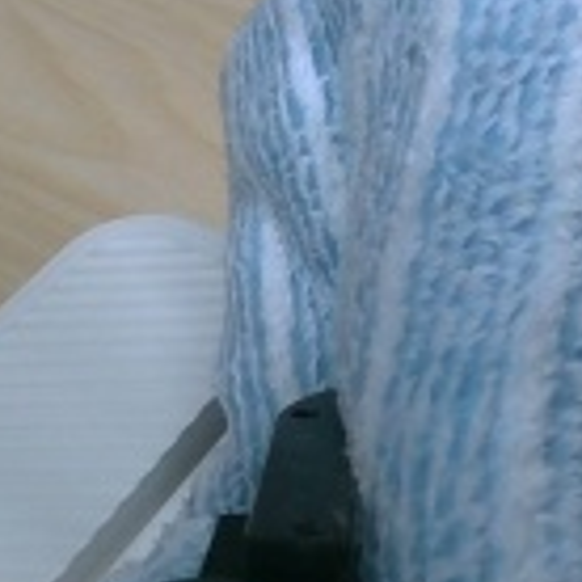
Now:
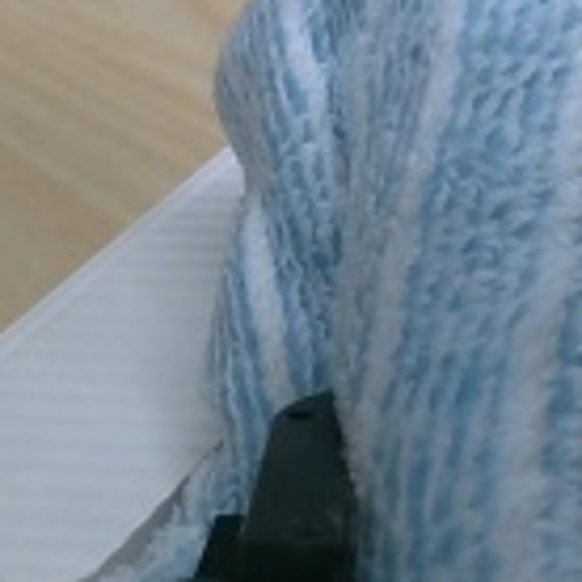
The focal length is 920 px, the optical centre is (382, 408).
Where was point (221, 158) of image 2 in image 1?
[78, 246]
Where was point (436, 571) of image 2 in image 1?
moved
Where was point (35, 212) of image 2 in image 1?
out of view
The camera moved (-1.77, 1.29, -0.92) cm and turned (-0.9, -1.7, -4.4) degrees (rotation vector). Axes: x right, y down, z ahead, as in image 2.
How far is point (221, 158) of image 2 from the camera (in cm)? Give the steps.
Match in image 1: (78, 246)
Lens distortion: small
With the camera's turn undone = (78, 246) rotated by (0.9, 1.7, 4.4) degrees = (121, 211)
Parallax in x = 121 − 221 = -100 px
Pixels from centre = 121 − 382 = -261 px
Depth = (focal length × move right − pixels from centre × move ahead) / parallax = (920 × (-1.77) − (-261) × (-0.92)) / (-100) = (-1628.4 − 240.12) / (-100) = -1868.52 / (-100) = 18.7 cm
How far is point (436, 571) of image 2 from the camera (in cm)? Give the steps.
Match in image 1: it moved, so can't triangulate
Depth ≈ 7.1 cm
